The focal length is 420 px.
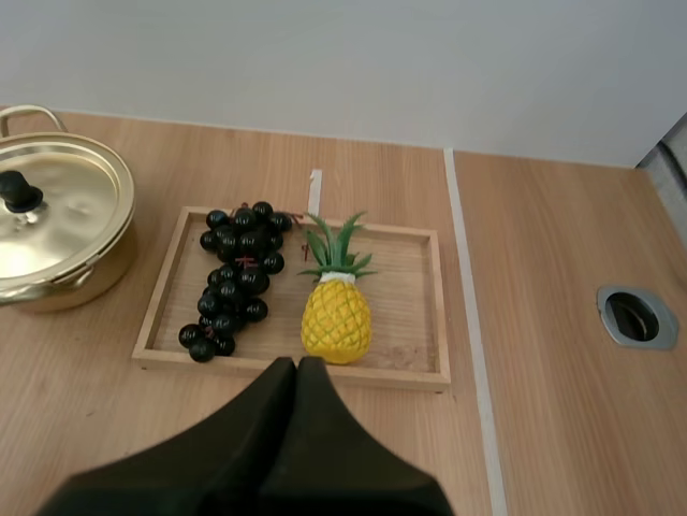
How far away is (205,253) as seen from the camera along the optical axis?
0.409 metres

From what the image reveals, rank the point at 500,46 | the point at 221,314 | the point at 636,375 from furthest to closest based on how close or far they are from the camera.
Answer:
the point at 500,46 > the point at 636,375 > the point at 221,314

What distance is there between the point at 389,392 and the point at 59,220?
31.1cm

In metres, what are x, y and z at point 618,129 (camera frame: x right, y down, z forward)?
(0.331, -0.162, 0.505)

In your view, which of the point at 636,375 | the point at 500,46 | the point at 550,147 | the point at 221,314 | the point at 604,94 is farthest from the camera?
the point at 550,147

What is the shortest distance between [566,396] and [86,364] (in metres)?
0.422

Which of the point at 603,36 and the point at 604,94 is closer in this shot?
the point at 603,36

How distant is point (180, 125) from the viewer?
1.692 feet

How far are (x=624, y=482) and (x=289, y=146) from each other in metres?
0.474

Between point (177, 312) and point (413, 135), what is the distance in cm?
34.5

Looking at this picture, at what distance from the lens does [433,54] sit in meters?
0.429

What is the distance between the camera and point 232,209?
45.2 centimetres

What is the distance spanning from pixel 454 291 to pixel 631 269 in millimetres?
212

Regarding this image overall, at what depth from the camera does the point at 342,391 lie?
356mm

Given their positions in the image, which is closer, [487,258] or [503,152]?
[487,258]

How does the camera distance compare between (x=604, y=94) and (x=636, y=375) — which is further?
(x=604, y=94)

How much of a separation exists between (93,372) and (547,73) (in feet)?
1.741

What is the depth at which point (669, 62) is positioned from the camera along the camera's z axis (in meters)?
0.434

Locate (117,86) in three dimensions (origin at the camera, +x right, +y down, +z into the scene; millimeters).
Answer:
(-267, -203, 477)

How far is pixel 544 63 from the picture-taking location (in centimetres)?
43.6

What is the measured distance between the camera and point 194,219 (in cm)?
42.3

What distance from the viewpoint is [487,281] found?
0.433 meters

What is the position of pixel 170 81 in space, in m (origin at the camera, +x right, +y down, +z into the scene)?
(-0.202, -0.205, 0.468)
